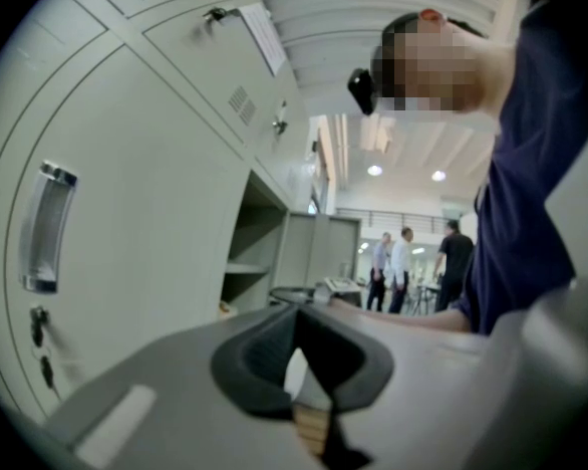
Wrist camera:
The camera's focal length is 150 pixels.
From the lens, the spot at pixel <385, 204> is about 5.18 m away.
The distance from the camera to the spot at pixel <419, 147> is 3.51 m.
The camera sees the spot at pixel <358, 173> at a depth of 5.41 m.
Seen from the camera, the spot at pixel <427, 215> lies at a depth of 4.53 m.
